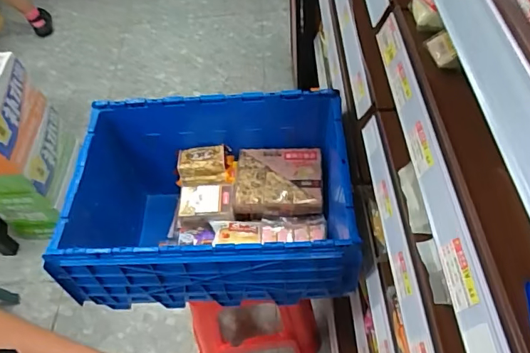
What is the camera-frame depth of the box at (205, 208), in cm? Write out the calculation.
Opposite edges: (178, 206), (232, 206)
Physical span across the line of sight ≈ 13.5 cm
Span in pixels = 232 - 178 = 54 px
Focal length ≈ 450 px
Depth = focal length * physical span / span in pixels = 450 * 13.5 / 54 = 112.5 cm
